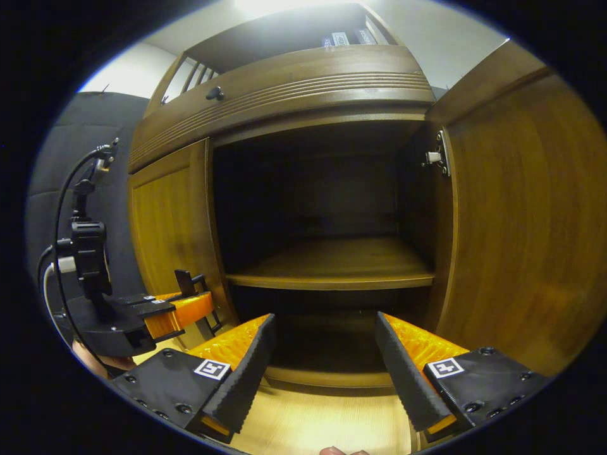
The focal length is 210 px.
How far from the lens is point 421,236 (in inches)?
11.06

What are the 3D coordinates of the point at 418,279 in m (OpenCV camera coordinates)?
(0.138, 0.071, 0.209)

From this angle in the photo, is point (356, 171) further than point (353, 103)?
Yes

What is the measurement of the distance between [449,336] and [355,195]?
45.1cm

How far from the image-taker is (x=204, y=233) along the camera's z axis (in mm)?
254

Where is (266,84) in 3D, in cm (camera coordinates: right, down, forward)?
(-5.7, -21.8, 20.5)

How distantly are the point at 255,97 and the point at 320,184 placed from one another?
1.198ft

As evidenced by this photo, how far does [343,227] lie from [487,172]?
46.1 centimetres

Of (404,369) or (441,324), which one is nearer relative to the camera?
(404,369)

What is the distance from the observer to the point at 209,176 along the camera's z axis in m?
0.243

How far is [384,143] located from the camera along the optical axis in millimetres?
333

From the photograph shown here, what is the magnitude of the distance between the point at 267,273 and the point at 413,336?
0.767 ft

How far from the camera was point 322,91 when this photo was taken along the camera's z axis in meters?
0.191

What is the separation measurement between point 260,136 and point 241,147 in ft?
0.177

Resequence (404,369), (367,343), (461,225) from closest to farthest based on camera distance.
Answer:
(404,369) < (461,225) < (367,343)

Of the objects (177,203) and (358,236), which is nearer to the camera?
(177,203)

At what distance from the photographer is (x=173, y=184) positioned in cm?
25.8

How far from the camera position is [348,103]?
188 mm

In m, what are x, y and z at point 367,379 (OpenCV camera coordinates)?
(0.119, 0.355, 0.289)

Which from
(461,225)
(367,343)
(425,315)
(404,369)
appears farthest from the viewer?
(367,343)

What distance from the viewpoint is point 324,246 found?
0.442m

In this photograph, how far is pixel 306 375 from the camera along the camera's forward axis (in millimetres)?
332

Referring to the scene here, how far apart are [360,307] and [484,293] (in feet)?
1.796
